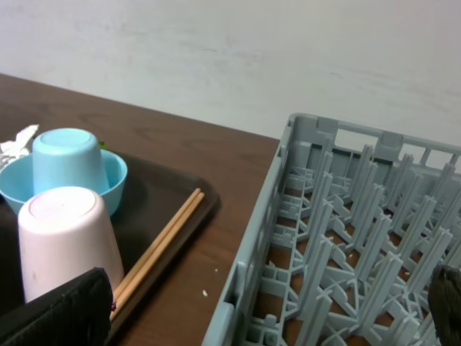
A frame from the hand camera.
Someone sees this photo directly on a screen. Which half, right or left, should they look at to find the white cup?
Left.
Would moving the gripper left in the camera's view bring it closer to the white cup?
Yes.
Which side of centre would the light blue bowl at pixel column 15, row 188 appear on in a copy of this photo wrongly mirrored left-to-right once, left or right?
Right.
